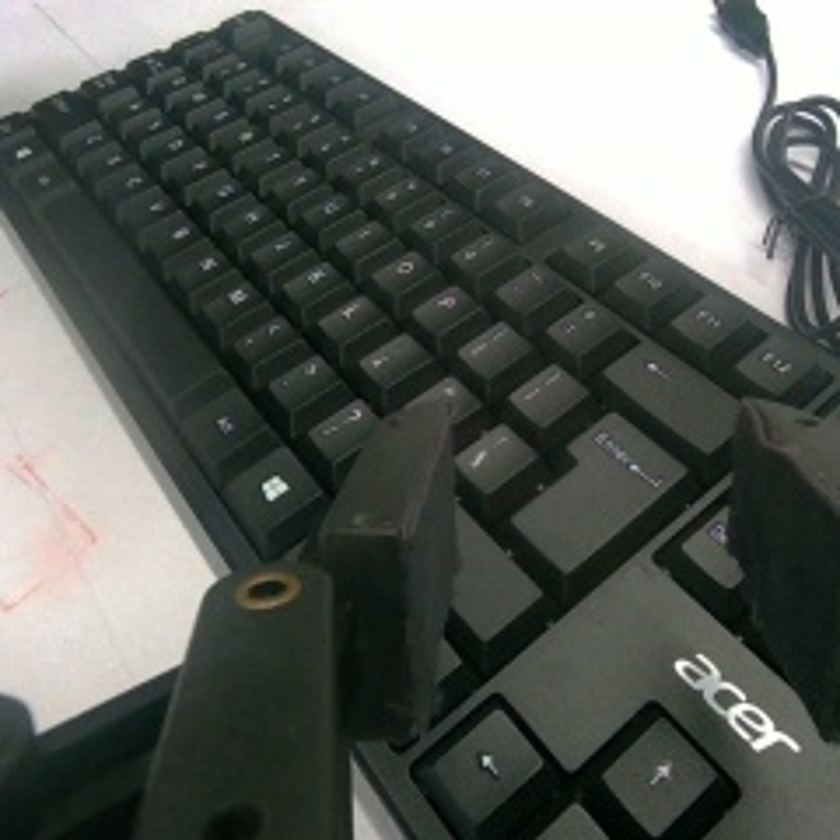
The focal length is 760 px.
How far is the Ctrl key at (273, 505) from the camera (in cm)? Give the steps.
Real size: about 1.7 cm
Endpoints: (241, 527), (311, 481)
Size in pixels = sqrt((311 - 241)^2 + (527 - 481)^2) = 84 px
Distance from the camera = focal length * real size / size in pixels = 760 * 1.7 / 84 = 15.4 cm
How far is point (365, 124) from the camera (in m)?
0.251
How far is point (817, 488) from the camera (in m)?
0.078
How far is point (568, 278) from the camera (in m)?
0.194
